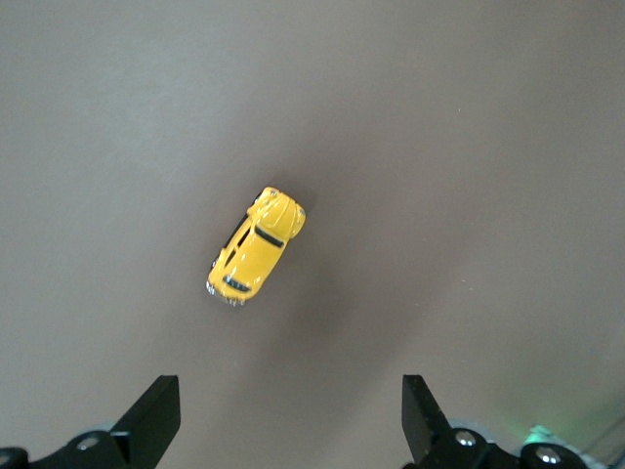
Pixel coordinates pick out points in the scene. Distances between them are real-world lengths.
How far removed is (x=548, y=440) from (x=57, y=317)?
619mm

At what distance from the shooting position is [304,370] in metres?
0.40

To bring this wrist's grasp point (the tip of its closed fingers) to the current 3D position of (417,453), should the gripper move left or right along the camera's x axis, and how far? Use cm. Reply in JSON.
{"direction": "right", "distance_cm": 4.5}

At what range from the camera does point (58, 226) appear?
30.6 centimetres

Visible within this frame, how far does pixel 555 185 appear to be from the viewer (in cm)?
42.9

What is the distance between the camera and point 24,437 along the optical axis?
13.26 inches

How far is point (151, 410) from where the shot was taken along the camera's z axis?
0.411ft

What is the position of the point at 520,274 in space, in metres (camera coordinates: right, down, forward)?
(0.242, 0.042, 0.445)

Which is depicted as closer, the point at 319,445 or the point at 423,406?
the point at 423,406

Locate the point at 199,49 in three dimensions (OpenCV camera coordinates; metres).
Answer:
(-0.094, -0.153, 0.304)

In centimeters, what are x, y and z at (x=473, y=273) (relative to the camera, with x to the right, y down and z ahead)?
(17.8, 3.9, 42.6)

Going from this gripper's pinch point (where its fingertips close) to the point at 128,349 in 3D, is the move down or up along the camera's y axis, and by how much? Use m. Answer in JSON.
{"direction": "down", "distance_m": 0.039}

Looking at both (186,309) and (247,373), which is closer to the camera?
(186,309)

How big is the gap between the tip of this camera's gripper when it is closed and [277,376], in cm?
24.2

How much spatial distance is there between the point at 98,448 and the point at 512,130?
434 mm

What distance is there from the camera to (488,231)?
419 millimetres

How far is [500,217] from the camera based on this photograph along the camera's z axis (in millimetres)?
419

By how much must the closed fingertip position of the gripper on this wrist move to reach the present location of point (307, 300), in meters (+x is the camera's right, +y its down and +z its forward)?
(0.002, 0.000, 0.216)

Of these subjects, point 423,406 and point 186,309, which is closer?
point 423,406

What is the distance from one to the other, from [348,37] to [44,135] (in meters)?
0.26

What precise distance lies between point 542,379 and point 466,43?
1.399 ft

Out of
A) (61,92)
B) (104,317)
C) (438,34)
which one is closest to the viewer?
(61,92)

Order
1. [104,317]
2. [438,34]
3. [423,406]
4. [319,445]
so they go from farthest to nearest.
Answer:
[319,445] → [438,34] → [104,317] → [423,406]

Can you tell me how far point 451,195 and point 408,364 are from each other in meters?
0.20

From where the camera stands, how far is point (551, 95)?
0.40 meters

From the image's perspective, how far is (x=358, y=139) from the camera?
0.36 metres

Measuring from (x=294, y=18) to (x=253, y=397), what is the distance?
36.0cm
